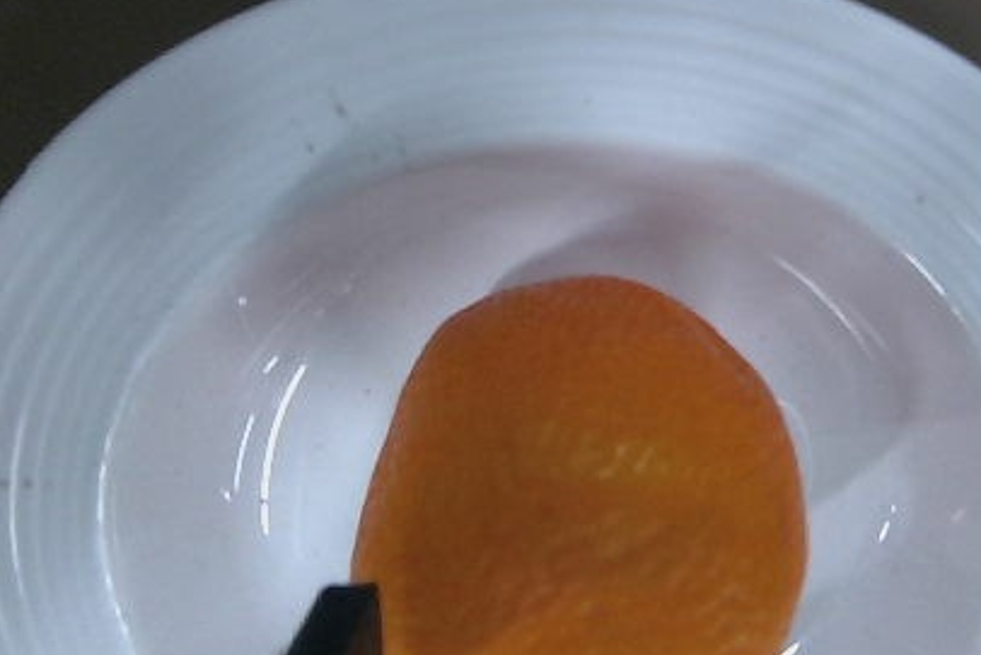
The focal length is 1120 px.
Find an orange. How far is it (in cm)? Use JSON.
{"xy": [583, 535], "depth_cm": 14.6}
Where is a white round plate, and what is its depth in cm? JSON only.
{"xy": [187, 322], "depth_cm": 18.2}
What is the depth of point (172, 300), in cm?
17.8
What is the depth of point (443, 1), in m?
0.156
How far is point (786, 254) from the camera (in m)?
0.190
